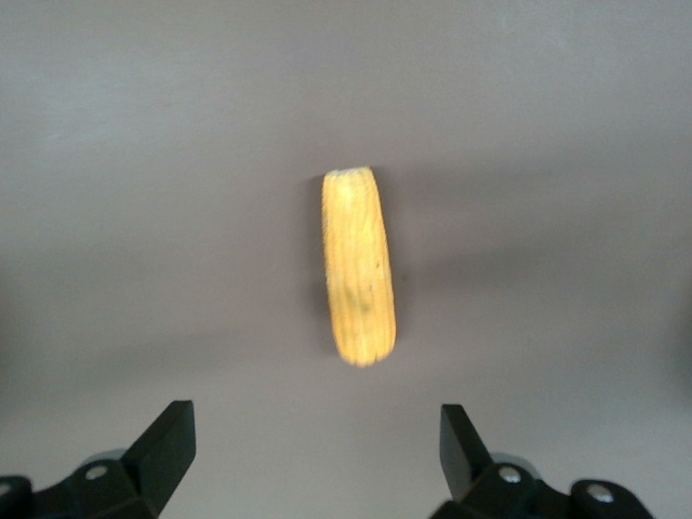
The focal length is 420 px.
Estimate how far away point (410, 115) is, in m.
0.323
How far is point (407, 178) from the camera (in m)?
0.337
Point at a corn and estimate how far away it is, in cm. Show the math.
Location: (357, 256)
Edge pixels: (346, 170), (368, 365)
Size in pixels = √((368 − 346)² + (365 − 170)²) = 196 px
Real size ≈ 15.2 cm
Distance = focal length × real size / size in pixels = 420 × 15.2 / 196 = 32.6 cm
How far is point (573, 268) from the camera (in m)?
0.373
